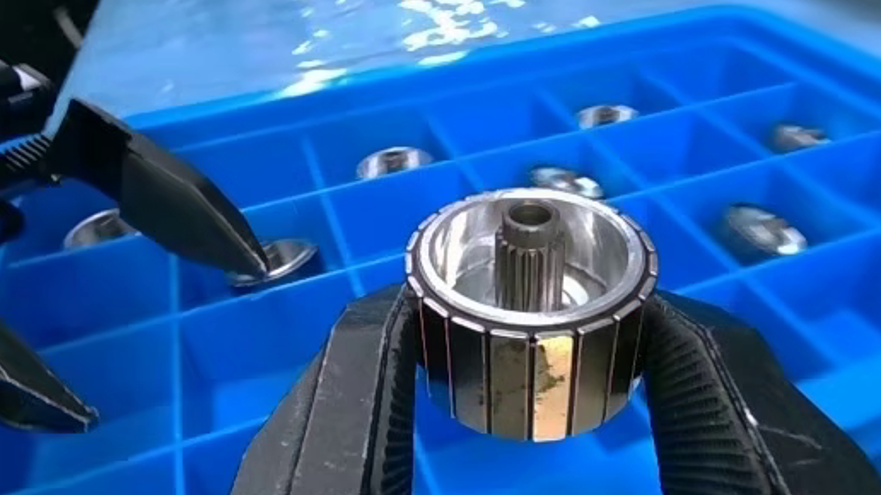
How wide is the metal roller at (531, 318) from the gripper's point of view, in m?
~0.028 m
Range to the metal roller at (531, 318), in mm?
~85 mm
